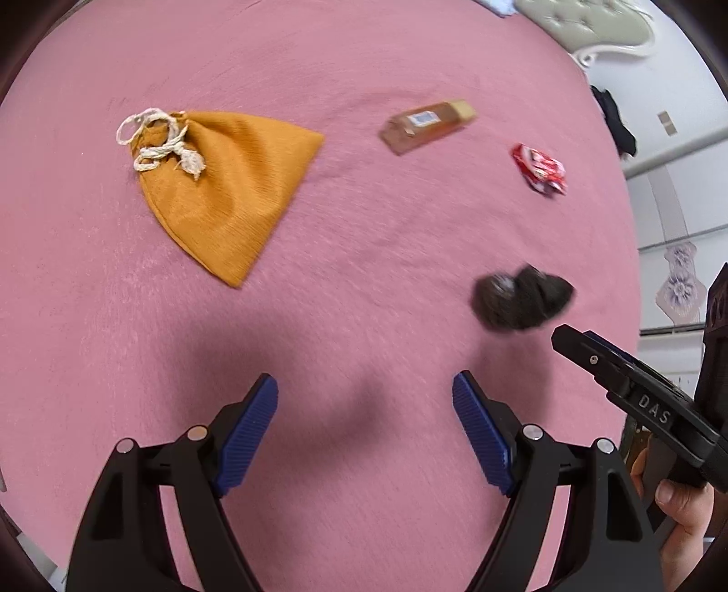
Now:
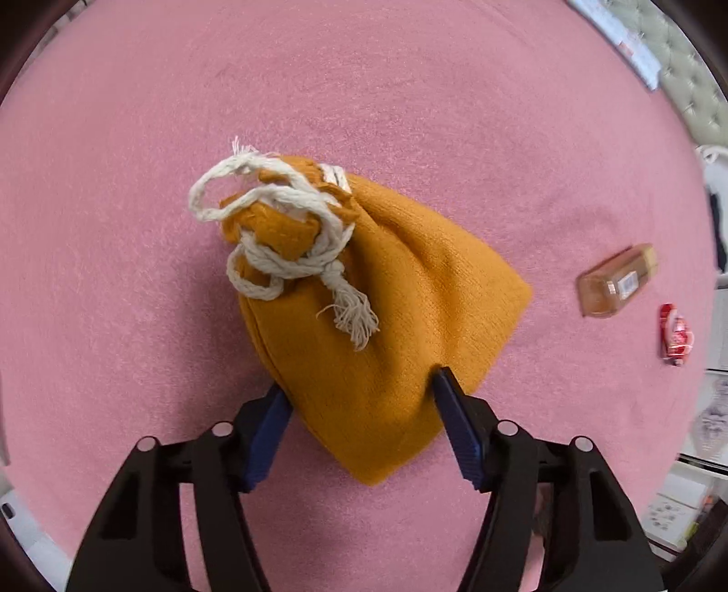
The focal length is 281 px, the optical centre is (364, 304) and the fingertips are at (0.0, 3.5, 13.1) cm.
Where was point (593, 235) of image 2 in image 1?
[389, 106]
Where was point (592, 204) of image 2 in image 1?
[382, 88]
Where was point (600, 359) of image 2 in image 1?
[436, 183]
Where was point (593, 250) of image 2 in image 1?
[392, 114]
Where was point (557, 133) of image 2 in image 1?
[347, 59]
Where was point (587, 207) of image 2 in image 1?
[376, 91]
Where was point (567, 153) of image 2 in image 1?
[350, 67]
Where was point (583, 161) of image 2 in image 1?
[368, 68]
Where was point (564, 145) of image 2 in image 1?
[349, 64]
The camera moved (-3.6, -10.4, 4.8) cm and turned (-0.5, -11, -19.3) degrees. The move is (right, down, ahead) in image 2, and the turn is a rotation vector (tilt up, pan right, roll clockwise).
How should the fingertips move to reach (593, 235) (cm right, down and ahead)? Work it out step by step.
Same point in image 1: (389, 106)
Lens distortion: too large to triangulate
Estimated depth ≈ 13.6 cm
Right of the camera ≈ 15.2 cm
Down from the camera ≈ -4.6 cm
From the fingertips = (right, down, depth) - fingertips = (15.2, -4.6, 13.6) - (0.0, 3.5, 13.1) = (15.2, -8.1, 0.5) cm
Between the fingers? no
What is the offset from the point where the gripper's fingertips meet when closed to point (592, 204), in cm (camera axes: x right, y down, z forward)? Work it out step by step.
Same point in image 1: (382, 88)
Lens distortion: too large to triangulate
Estimated depth ≈ 13.8 cm
Right of the camera ≈ 15.9 cm
Down from the camera ≈ -7.0 cm
From the fingertips = (right, down, depth) - fingertips = (15.9, -7.0, 13.8) - (0.0, 3.5, 13.1) = (15.9, -10.5, 0.7) cm
Between the fingers? no
